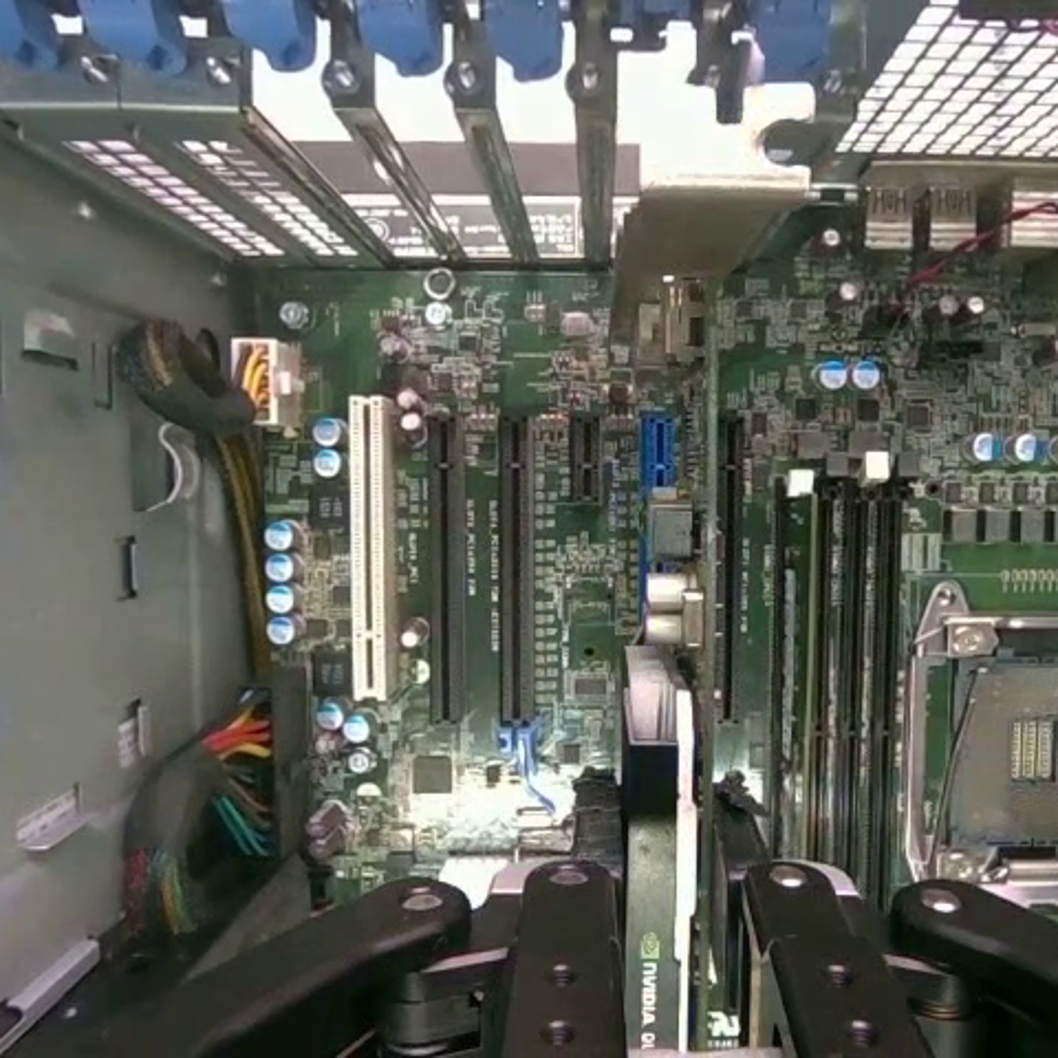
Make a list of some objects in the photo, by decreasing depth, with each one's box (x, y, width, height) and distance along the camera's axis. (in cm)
1. black PCIe slot: [767, 478, 29, 379]; 26.0 cm
2. black PCIe slot: [862, 489, 42, 419]; 25.9 cm
3. blue connector: [639, 412, 38, 205]; 25.3 cm
4. black PCIe slot: [428, 417, 39, 306]; 25.2 cm
5. black PCIe slot: [719, 414, 26, 307]; 25.0 cm
6. black RAM slot: [569, 412, 35, 91]; 24.9 cm
7. black PCIe slot: [498, 417, 38, 308]; 24.9 cm
8. white PCI slot: [348, 397, 49, 304]; 24.4 cm

